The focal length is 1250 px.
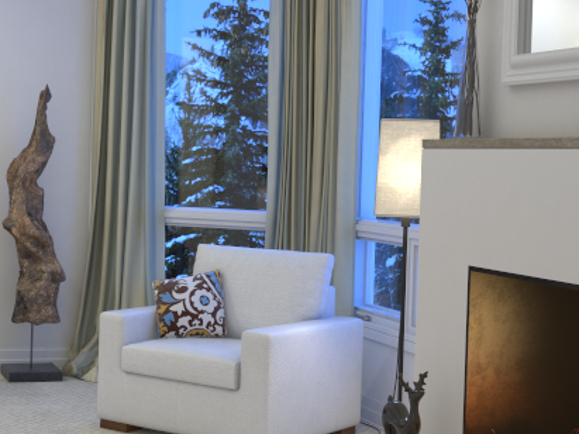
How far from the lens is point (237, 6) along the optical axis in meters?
5.88

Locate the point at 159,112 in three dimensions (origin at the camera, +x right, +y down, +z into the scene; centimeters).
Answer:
(-62, -50, 593)

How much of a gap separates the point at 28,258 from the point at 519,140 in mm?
3119

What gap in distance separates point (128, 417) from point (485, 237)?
6.07ft

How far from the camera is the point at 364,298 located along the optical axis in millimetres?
5308

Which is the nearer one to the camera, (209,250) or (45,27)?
(209,250)

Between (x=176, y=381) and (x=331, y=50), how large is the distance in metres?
1.69

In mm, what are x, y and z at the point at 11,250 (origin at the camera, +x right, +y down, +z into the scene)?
(-1348, 162, 5977)

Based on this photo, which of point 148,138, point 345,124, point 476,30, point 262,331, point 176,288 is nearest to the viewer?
point 476,30

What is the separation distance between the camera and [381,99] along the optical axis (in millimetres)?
5315

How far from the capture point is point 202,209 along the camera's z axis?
5926 millimetres

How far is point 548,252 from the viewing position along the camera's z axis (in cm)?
318

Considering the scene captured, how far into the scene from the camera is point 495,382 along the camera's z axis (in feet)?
11.7

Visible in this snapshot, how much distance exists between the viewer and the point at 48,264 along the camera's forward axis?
18.9 ft

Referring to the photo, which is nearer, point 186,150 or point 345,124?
point 345,124

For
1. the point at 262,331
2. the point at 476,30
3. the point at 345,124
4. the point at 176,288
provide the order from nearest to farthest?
the point at 476,30 < the point at 262,331 < the point at 176,288 < the point at 345,124

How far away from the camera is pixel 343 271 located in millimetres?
5353

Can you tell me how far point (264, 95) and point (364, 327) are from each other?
126cm

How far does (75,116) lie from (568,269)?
348 centimetres

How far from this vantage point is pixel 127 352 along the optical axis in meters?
4.71

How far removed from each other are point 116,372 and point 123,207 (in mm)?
1347

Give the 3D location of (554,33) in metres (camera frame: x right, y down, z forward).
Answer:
(0.69, -0.48, 3.32)

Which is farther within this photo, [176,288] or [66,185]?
[66,185]
